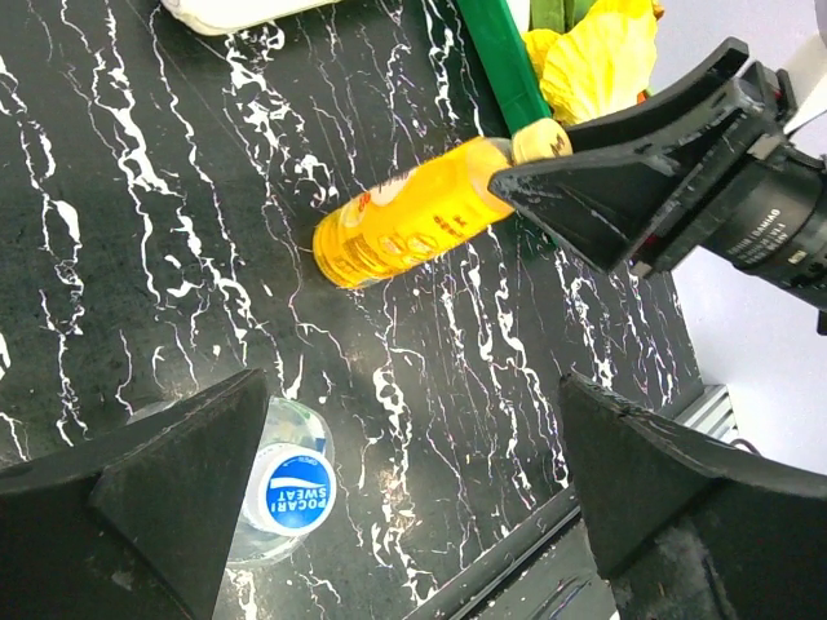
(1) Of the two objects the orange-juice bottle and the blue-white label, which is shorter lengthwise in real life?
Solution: The blue-white label
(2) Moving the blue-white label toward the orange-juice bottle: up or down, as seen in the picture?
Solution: Up
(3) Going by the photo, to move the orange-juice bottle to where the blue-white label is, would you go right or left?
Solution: Left
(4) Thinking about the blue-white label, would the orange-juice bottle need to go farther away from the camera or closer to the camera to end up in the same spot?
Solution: Closer
